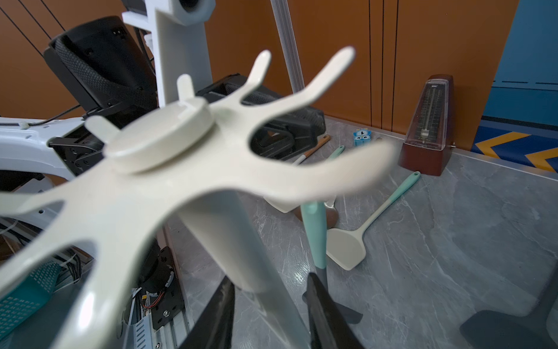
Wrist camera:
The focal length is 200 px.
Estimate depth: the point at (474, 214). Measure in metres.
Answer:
That's 0.407 m.
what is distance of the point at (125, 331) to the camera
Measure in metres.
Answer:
I'd say 0.441 m.
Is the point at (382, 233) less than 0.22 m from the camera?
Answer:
no
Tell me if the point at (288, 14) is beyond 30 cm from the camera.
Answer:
yes
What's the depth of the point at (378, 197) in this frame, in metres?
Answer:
Maybe 0.496 m.
